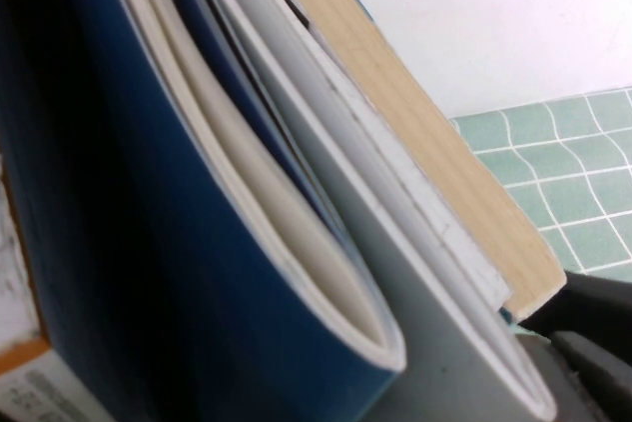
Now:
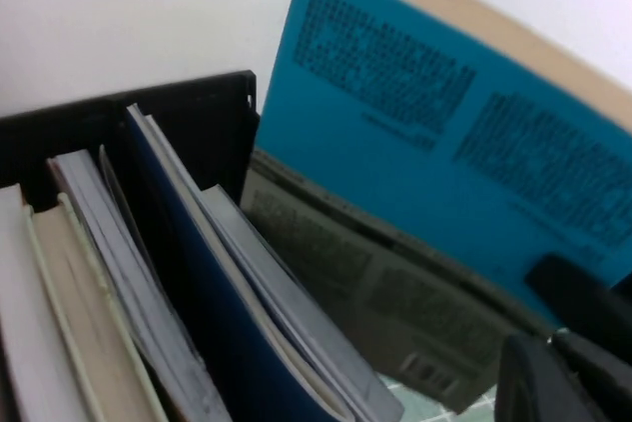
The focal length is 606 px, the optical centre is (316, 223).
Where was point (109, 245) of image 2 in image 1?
out of view
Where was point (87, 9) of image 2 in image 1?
out of view
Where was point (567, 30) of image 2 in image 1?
out of view
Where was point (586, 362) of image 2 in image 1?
on the gripper
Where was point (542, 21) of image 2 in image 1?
out of view
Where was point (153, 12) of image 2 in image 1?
out of view
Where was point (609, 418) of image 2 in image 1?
on the gripper
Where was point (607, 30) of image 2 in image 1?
out of view
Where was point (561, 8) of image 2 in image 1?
out of view
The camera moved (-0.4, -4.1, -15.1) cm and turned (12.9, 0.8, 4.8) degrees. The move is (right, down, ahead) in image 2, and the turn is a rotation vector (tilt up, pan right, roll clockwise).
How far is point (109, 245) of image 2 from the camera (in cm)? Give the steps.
Match in image 1: out of view, so can't triangulate
Estimated depth: about 31.1 cm
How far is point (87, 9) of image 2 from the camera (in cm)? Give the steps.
Match in image 1: out of view, so can't triangulate
Estimated depth: about 32.7 cm
